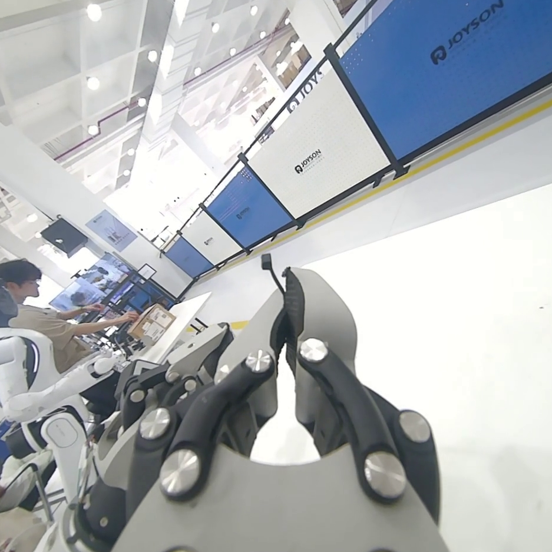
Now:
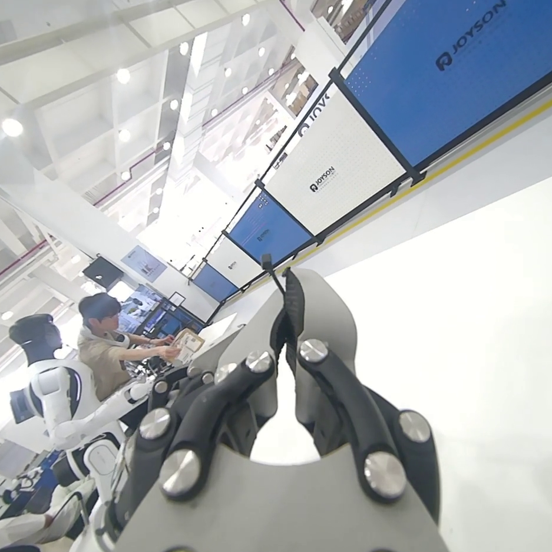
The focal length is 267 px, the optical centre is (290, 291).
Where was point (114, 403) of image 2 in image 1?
[76, 377]
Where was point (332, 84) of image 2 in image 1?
[326, 61]
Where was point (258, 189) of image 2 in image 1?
[241, 163]
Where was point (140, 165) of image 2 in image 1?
[110, 120]
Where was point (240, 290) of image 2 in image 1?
[215, 268]
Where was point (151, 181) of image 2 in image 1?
[123, 139]
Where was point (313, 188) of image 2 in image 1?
[298, 169]
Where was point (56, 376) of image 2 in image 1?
[10, 346]
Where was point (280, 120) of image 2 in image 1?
[269, 90]
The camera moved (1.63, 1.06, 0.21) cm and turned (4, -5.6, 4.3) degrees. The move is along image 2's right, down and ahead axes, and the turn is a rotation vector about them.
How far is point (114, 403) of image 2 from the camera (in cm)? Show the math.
Same point in image 1: (76, 377)
Lens distortion: too large to triangulate
Estimated depth ≈ 128.5 cm
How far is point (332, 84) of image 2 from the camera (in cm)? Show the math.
Same point in image 1: (326, 61)
Lens distortion: small
With the camera's turn undone = (326, 61) rotated by (-4, 5.6, -4.3) degrees = (334, 86)
Parallax in x = 334 - 332 = 2 px, too small to triangulate
Estimated depth ≈ 204.1 cm
